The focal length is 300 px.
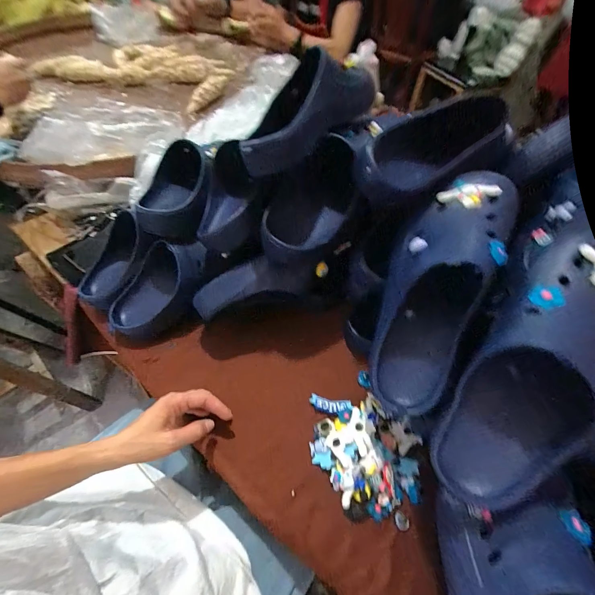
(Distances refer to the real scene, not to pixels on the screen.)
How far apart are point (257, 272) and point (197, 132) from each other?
419mm

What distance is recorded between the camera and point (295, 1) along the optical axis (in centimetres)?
114.5

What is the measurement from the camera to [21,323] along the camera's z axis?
3.938 feet

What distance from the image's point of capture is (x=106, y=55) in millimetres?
1181

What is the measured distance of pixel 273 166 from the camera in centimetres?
38.9

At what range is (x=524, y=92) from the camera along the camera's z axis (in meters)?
2.016

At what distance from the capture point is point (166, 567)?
35.7 centimetres

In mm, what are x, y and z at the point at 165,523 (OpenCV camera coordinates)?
(-177, 303, 406)

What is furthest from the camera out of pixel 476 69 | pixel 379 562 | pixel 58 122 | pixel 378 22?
pixel 476 69

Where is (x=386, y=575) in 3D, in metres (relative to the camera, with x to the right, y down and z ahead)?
(0.099, 0.311, 0.340)

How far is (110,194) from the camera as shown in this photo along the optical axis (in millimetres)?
654

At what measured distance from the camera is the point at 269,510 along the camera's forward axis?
38.1 centimetres

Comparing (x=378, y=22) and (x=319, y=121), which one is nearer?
(x=319, y=121)

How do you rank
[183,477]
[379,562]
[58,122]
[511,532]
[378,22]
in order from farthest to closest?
[378,22]
[58,122]
[183,477]
[379,562]
[511,532]

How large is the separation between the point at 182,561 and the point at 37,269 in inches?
24.84

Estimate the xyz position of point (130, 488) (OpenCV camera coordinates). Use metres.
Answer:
(-0.241, 0.276, 0.438)

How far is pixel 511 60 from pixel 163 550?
2846 millimetres

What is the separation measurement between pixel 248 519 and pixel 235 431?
0.462 feet

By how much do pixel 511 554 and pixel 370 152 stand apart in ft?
1.473

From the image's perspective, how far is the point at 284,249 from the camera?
402mm

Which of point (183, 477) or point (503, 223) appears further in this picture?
point (183, 477)

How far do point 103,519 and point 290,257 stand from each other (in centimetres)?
41.1

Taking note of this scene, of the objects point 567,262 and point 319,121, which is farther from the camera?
point 319,121
